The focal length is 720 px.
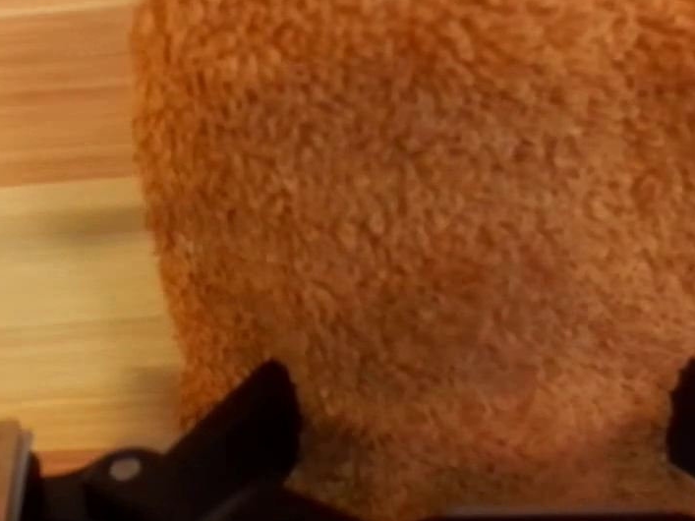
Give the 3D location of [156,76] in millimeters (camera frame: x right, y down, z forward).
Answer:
(-35, -34, 133)

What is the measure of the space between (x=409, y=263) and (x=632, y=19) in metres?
0.06

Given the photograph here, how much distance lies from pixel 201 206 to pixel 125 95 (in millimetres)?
25

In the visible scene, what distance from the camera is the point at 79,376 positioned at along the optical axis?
156 millimetres

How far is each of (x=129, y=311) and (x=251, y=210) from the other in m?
0.04

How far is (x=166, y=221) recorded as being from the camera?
143 millimetres

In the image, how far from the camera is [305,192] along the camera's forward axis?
0.445 feet

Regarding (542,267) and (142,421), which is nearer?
(542,267)

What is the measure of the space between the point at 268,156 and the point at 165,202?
0.02 metres

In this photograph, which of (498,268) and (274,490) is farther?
(498,268)

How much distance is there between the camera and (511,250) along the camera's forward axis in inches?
5.38

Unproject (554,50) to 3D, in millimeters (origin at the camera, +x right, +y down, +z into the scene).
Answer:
(35, -36, 123)

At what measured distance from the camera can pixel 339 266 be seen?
0.14 meters

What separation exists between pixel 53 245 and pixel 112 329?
2.1 cm

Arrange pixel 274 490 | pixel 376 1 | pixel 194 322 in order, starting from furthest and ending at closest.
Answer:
1. pixel 194 322
2. pixel 376 1
3. pixel 274 490

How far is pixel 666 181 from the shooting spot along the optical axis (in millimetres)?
131

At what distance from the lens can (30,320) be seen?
0.15 metres

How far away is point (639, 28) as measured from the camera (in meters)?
0.12

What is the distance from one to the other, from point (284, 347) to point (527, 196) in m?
0.06

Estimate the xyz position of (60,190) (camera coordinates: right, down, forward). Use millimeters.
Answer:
(-57, -14, 143)

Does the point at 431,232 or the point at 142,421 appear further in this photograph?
the point at 142,421

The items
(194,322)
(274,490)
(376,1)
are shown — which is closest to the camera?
(274,490)

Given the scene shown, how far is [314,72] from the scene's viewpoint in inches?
5.00
